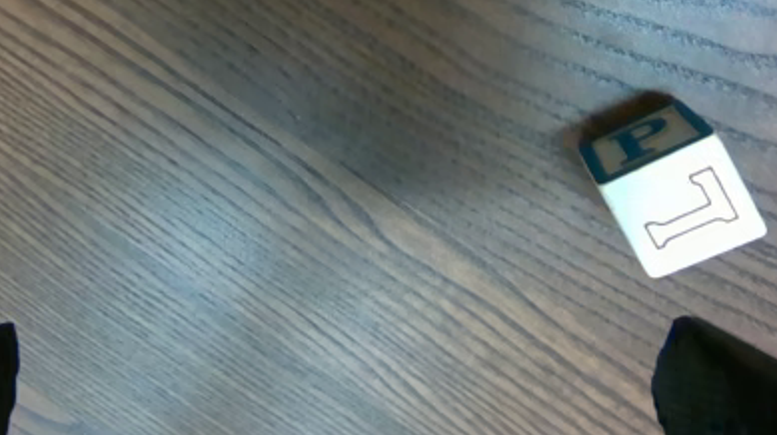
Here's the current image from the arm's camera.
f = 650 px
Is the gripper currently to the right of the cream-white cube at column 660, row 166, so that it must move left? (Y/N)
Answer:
N
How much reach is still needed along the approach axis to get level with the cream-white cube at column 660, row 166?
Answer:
Roughly 0.065 m ahead of the tips.
